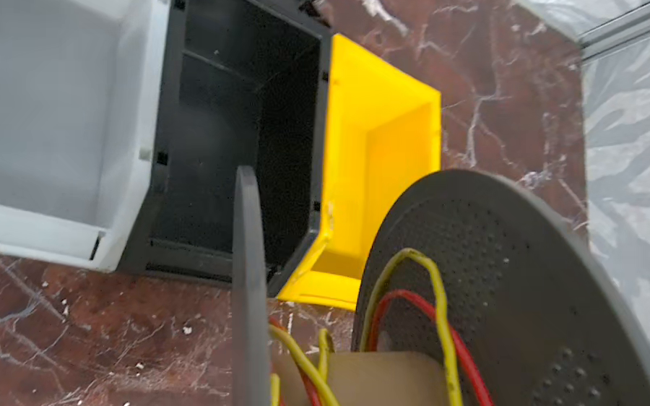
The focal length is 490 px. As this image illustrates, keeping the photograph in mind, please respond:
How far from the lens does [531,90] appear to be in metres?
0.717

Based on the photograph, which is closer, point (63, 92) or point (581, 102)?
point (63, 92)

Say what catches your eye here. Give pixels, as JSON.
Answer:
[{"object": "yellow cable", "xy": [451, 377]}]

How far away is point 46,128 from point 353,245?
27.0cm

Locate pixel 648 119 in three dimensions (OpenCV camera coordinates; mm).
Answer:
(470, -105, 813)

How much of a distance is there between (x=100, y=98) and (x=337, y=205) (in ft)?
0.711

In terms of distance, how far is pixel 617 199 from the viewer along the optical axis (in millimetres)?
819

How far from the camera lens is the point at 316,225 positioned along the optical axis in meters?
0.335

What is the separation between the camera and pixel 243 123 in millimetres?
403

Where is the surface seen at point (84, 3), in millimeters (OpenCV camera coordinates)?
(-165, -124, 335)

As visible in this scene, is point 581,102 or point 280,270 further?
point 581,102

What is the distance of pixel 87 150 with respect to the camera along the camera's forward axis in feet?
1.043

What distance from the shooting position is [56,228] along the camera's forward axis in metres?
0.262

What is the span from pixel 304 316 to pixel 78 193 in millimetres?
202

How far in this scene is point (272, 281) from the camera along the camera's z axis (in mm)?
346

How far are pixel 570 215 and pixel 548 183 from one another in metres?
0.067

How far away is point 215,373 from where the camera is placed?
0.346 meters

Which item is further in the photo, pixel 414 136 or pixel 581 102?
pixel 581 102
